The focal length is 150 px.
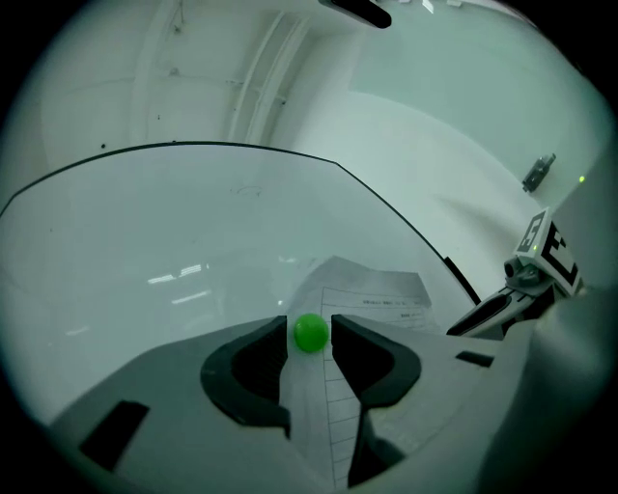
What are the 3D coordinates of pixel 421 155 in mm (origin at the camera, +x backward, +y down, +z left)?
(-653, -531, -656)

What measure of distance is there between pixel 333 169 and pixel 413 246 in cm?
37.7

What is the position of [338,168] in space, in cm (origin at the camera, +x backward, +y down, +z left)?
(-53.6, -31.0, -11.3)

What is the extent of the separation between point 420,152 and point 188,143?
1073mm

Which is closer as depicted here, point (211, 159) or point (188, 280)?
point (188, 280)

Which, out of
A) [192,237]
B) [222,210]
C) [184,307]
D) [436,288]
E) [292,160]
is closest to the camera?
[184,307]

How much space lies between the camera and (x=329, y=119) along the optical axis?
106.0 cm

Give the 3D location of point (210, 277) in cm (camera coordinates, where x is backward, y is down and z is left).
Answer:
(-10.8, 2.7, 8.4)

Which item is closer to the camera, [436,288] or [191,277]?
[191,277]

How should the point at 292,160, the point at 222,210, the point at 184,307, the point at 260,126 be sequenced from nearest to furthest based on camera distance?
the point at 184,307 → the point at 222,210 → the point at 292,160 → the point at 260,126

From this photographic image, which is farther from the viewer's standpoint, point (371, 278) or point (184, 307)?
point (371, 278)

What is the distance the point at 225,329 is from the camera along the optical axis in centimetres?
8.9

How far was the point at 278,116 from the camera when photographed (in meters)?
1.607

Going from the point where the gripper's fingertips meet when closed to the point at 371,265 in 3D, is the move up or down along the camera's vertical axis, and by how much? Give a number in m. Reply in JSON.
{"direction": "up", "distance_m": 0.025}

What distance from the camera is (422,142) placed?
62.2 centimetres

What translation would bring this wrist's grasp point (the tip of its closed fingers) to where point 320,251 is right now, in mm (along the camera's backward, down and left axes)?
(-69, -47, -4)

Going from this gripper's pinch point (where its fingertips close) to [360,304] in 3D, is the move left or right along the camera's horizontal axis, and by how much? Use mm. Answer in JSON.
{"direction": "right", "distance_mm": 47}

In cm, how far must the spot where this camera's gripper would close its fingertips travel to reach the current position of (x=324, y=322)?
1.1

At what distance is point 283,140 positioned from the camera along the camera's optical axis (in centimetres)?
162.1

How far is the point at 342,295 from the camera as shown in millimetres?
146

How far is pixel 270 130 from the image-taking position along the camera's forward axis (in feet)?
5.744

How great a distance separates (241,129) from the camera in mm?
1486

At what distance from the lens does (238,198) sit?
0.189m

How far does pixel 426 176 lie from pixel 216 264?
3.375ft

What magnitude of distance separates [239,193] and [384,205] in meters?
0.436

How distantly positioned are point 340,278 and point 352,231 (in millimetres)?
111

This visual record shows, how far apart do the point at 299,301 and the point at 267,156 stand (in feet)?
1.230
